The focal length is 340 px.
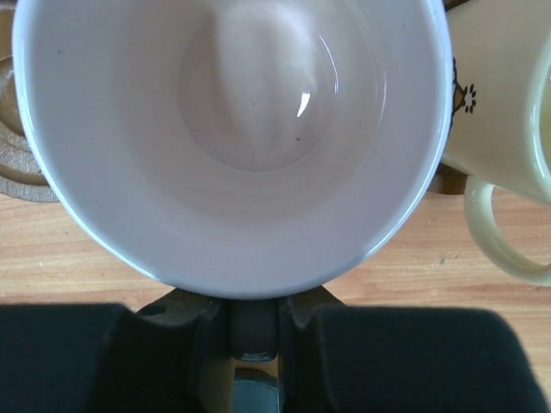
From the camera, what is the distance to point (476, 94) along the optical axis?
105 mm

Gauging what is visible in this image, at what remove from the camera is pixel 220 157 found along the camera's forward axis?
0.458 feet

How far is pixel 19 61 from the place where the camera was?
6.5cm

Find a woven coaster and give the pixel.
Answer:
[11,172]

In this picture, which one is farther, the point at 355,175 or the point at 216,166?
the point at 216,166

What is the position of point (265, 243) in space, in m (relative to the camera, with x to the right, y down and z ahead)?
(-0.002, 0.011, 0.092)

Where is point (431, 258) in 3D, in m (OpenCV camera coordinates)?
(0.102, 0.035, 0.214)

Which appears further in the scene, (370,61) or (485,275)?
(485,275)

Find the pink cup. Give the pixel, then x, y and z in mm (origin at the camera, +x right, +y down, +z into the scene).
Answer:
(232, 129), at (-17, -31, 141)

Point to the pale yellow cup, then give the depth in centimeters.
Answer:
[508, 95], 9.1 centimeters

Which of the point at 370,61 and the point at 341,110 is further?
the point at 341,110

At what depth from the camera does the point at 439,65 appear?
65 millimetres

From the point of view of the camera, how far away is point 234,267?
0.284ft

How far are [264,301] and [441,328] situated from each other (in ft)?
0.203

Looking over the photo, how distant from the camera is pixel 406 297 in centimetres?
22.2

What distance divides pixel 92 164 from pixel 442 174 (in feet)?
0.571

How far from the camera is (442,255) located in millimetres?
213

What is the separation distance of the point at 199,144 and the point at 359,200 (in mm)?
76

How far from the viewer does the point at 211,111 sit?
13.7cm

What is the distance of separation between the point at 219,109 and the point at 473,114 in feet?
0.306
